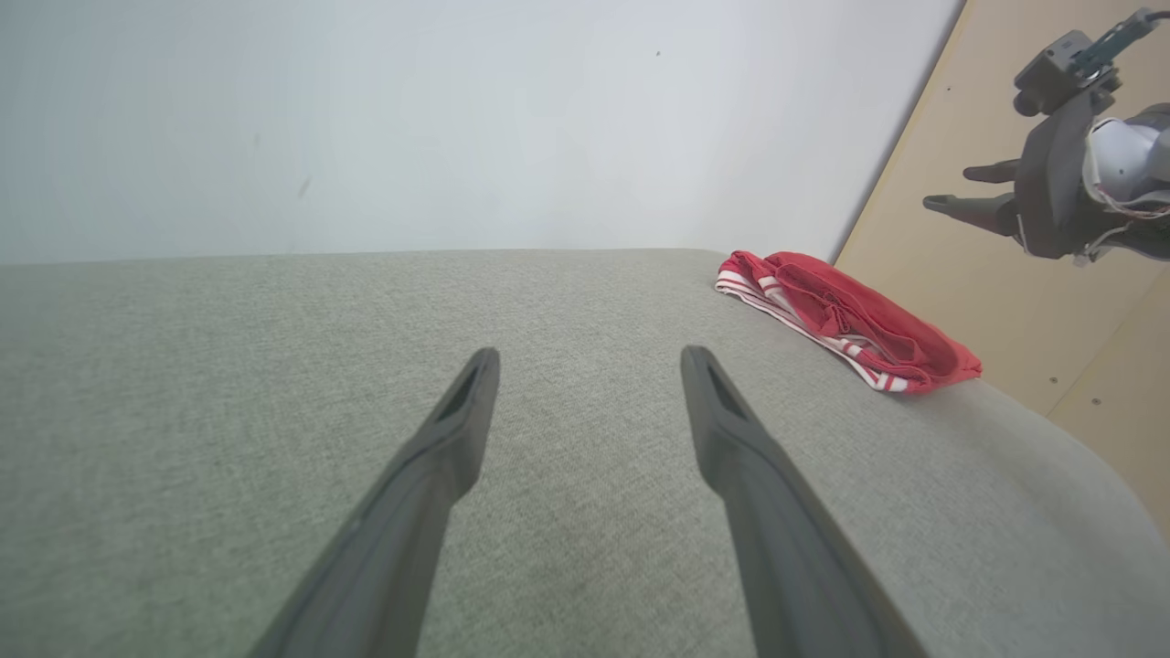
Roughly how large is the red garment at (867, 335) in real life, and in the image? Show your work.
True size ≈ 18.2 cm
Edge pixels: (732, 254), (949, 384)
Size in pixels = √((949 - 732)² + (384 - 254)²) = 253 px
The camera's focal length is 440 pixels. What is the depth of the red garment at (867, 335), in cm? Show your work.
Depth = focal length · true size / size in pixels = 440 · 18.2 / 253 = 31.7 cm
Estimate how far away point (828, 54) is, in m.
0.72
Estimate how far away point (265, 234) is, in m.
0.38
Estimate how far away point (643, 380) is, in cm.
21.3
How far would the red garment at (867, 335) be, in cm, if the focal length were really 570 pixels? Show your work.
Depth = focal length · true size / size in pixels = 570 · 18.2 / 253 = 41.0 cm
